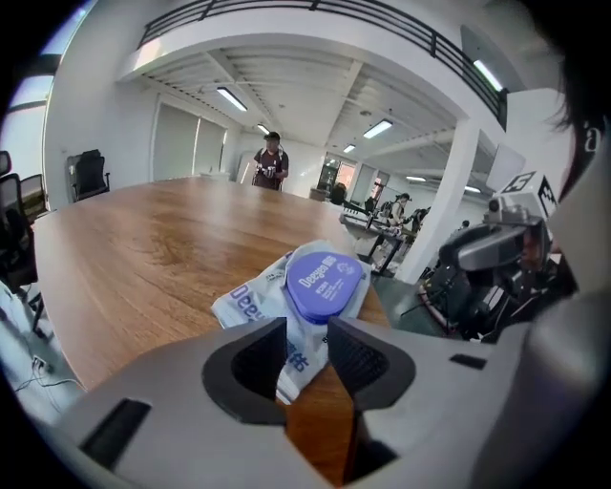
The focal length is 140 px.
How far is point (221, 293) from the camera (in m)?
0.14
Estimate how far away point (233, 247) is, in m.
0.22
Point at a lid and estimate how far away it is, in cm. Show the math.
Pixel: (325, 282)
Opposite edges: (289, 263), (349, 301)
Apparent size = √((349 - 289)² + (301 - 263)²) = 71 px
True size ≈ 8.0 cm
Distance = focal length · true size / apparent size = 140 · 8.0 / 71 = 15.8 cm
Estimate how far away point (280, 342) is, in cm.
9.2
